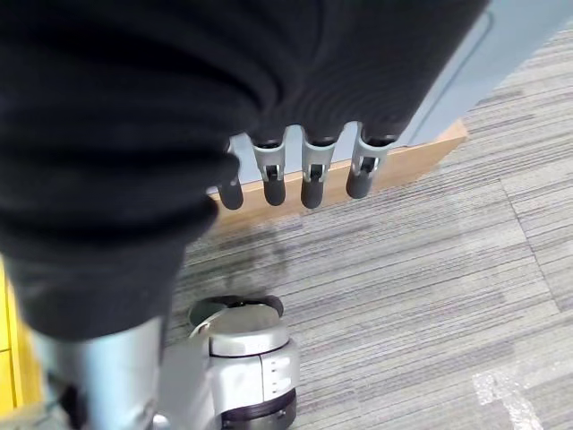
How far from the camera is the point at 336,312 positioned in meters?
0.534

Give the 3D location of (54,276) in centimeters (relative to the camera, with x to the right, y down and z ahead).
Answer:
(-4.8, 1.0, 6.2)

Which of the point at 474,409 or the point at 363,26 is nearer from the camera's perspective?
the point at 363,26

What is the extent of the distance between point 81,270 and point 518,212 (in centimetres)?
72.0

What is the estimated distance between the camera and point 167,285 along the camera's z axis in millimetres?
81

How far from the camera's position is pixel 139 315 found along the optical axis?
79 mm

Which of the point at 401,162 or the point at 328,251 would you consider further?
the point at 328,251

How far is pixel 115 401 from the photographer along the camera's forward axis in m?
0.107

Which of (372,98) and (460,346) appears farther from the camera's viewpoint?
(460,346)

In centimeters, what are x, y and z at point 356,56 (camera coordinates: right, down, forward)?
(2.3, -4.7, 7.6)

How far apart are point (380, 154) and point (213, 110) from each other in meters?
0.147

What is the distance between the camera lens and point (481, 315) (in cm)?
51.5

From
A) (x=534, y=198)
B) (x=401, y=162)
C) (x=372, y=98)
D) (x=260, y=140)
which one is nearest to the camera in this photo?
(x=372, y=98)

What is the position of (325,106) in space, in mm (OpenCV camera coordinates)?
(18, -42, 95)

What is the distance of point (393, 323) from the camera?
52.1cm

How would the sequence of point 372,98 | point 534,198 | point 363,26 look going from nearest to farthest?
point 363,26
point 372,98
point 534,198

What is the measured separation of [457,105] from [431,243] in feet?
1.003

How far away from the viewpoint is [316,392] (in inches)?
20.12

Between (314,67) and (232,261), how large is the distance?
1.659 ft

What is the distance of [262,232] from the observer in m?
0.568

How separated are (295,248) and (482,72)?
384 mm

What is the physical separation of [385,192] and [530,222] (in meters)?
0.284

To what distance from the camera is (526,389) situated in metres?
0.492
